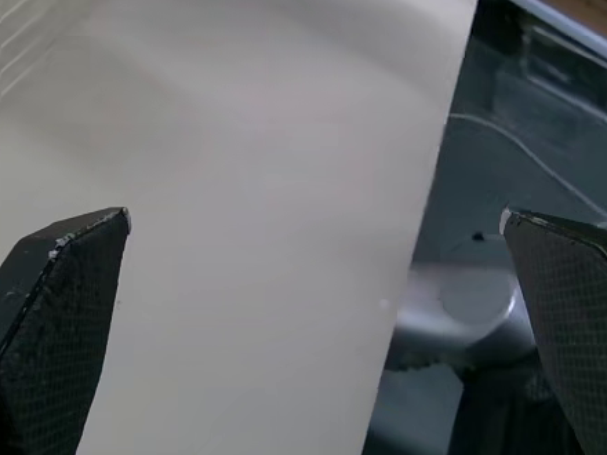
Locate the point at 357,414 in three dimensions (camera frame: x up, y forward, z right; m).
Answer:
(-0.083, 0.251, 0.024)

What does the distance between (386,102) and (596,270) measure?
0.965ft

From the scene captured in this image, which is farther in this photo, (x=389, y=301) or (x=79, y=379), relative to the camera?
(x=389, y=301)

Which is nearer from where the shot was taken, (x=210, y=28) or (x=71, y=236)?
(x=71, y=236)

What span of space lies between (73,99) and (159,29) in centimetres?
7.6

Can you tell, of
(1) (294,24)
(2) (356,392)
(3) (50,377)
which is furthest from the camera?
(1) (294,24)

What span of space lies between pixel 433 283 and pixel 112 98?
1.038 feet

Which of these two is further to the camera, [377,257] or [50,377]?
[377,257]

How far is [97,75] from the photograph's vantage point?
28.5 centimetres

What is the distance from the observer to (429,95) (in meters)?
0.379

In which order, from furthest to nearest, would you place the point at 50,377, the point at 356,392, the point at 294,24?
the point at 294,24, the point at 356,392, the point at 50,377

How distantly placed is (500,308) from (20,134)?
0.370 metres

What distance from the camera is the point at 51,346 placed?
0.068 meters

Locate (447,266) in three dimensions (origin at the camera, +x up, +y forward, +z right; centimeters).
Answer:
(-3.4, 50.0, 12.9)

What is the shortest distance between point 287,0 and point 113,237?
32.5 cm

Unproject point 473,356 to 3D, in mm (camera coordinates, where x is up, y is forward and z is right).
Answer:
(-104, 459, 138)

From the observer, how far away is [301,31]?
0.362 m

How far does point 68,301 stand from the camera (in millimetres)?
73

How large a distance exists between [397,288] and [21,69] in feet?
0.750

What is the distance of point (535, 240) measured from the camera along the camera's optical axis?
0.097 meters

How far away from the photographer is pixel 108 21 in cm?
30.6

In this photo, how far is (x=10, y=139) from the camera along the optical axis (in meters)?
0.250

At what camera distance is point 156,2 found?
1.071 ft
